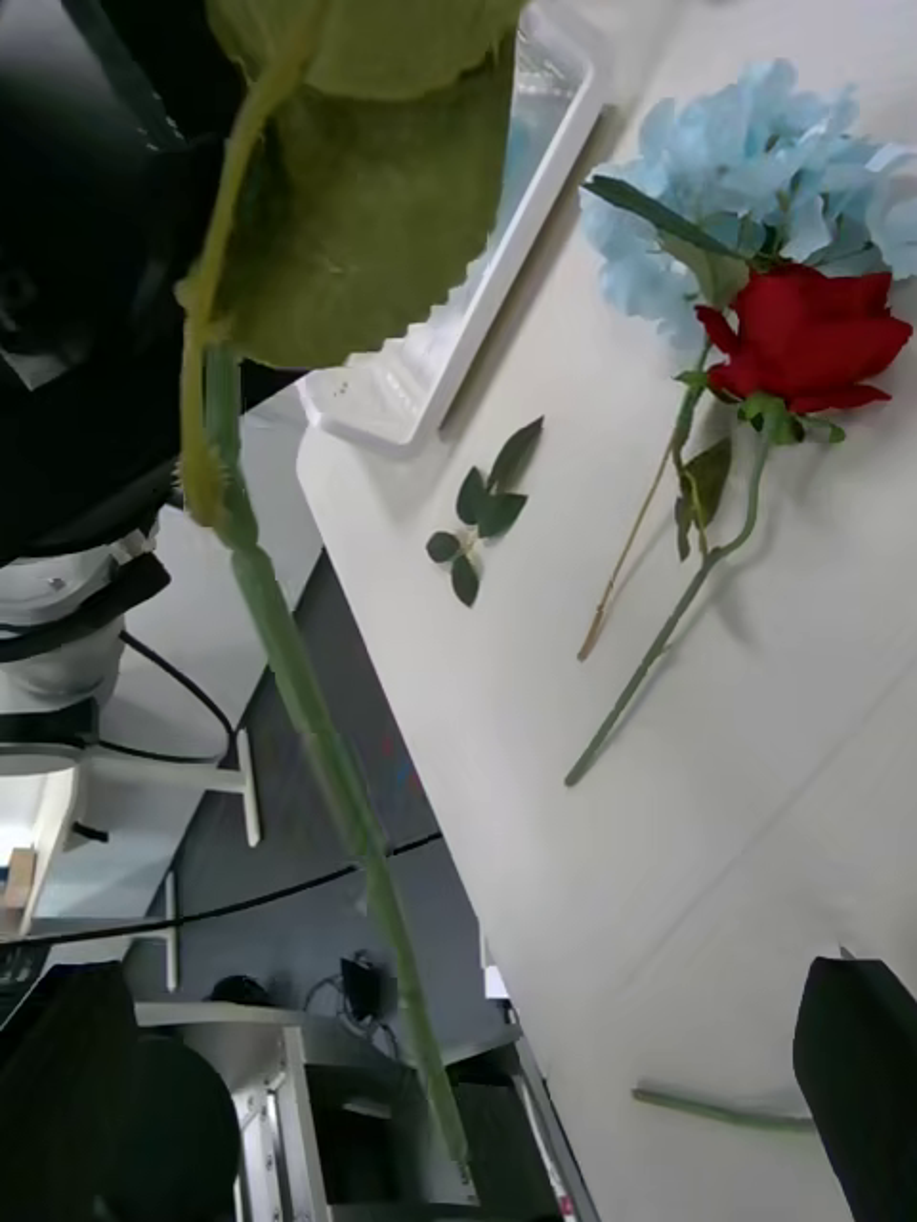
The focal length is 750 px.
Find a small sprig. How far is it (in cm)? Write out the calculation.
Location: (491, 506)
Endpoints: (451, 570), (527, 424)
Size in pixels = √((527 - 451)² + (570 - 424)²) = 165 px
Real size ≈ 13.5 cm
Distance = focal length · real size / size in pixels = 750 · 13.5 / 165 = 61.4 cm
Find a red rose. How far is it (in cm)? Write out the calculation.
Location: (797, 337)
Endpoints: (798, 266), (816, 412)
Size in pixels = √((816 - 798)² + (412 - 266)²) = 147 px
Real size ≈ 6.3 cm
Distance = focal length · real size / size in pixels = 750 · 6.3 / 147 = 32.1 cm
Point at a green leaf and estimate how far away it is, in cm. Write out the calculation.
Location: (514, 455)
Endpoints: (497, 490), (530, 423)
Size in pixels = √((530 - 497)² + (490 - 423)²) = 75 px
Real size ≈ 5.8 cm
Distance = focal length · real size / size in pixels = 750 · 5.8 / 75 = 58.0 cm
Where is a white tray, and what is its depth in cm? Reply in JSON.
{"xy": [392, 413], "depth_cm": 74.5}
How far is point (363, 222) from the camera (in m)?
0.073
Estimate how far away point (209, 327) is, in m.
0.074
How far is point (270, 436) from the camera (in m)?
2.616
